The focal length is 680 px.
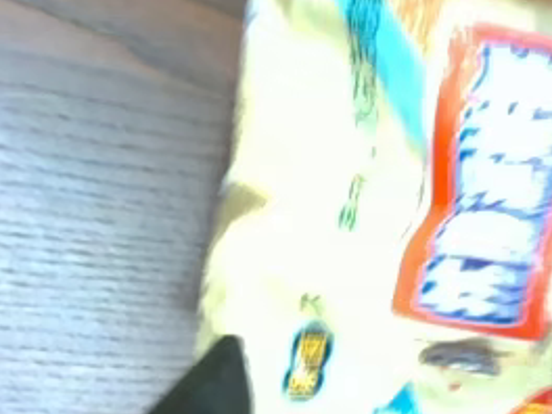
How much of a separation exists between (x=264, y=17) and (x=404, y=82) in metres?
0.035

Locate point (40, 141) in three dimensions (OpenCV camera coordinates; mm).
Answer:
(-59, -18, 186)

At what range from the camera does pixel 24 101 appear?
0.591ft

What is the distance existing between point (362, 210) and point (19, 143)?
90 millimetres

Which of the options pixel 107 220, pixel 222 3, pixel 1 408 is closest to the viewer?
pixel 222 3

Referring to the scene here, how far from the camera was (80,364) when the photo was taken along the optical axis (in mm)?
221

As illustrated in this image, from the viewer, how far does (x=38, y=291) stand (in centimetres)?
20.6

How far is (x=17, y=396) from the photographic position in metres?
0.222

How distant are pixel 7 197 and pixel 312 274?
8.3 centimetres

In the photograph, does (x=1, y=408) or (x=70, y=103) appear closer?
(x=70, y=103)

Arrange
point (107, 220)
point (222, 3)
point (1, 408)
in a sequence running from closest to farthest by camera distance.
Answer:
point (222, 3)
point (107, 220)
point (1, 408)

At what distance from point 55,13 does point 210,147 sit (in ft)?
0.169

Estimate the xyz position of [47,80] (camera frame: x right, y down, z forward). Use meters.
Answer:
(-0.056, -0.032, 0.178)

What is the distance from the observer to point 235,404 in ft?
0.298

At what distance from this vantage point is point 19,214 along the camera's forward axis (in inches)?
7.65

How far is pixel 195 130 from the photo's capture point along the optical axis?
19.0cm

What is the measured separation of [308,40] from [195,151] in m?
0.056

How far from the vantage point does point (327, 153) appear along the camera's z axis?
0.540 feet

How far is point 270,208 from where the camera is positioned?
0.177 metres

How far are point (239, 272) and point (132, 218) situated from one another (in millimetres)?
36

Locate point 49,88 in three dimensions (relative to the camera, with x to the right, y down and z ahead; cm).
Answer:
(-5.6, -3.0, 17.9)

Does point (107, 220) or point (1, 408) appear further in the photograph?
point (1, 408)
